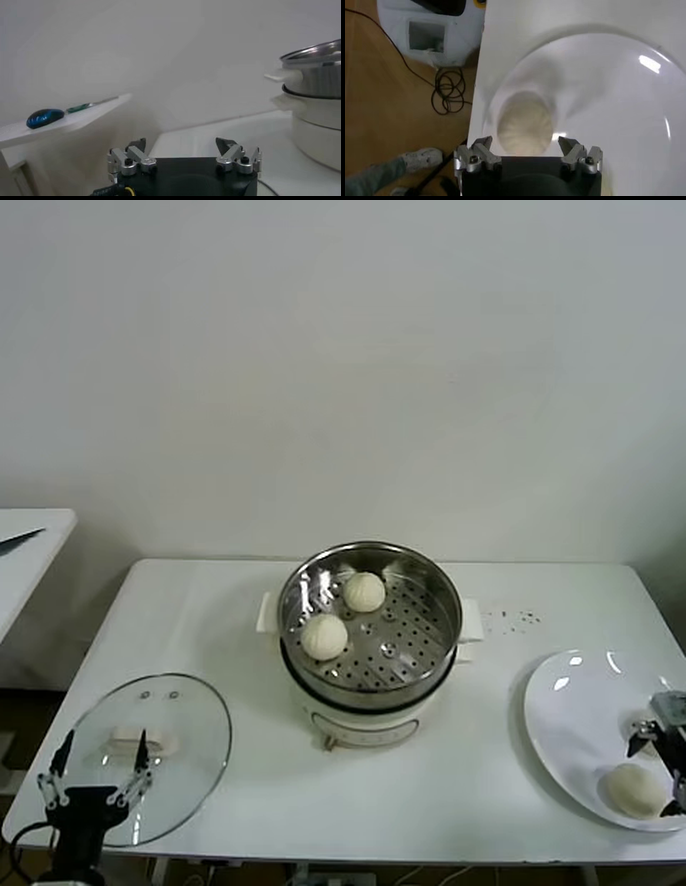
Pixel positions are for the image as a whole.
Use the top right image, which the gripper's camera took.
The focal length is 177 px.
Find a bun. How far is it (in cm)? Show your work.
Position in the image: (525, 123)
Edge pixels: (497, 128), (552, 128)
Size in the image = 552 − 497 = 55 px
Real size ≈ 7.5 cm
Depth = focal length × real size / size in the image = 177 × 7.5 / 55 = 24.1 cm
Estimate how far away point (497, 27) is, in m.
0.277
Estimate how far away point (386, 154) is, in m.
1.109
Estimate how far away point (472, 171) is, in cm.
14.1
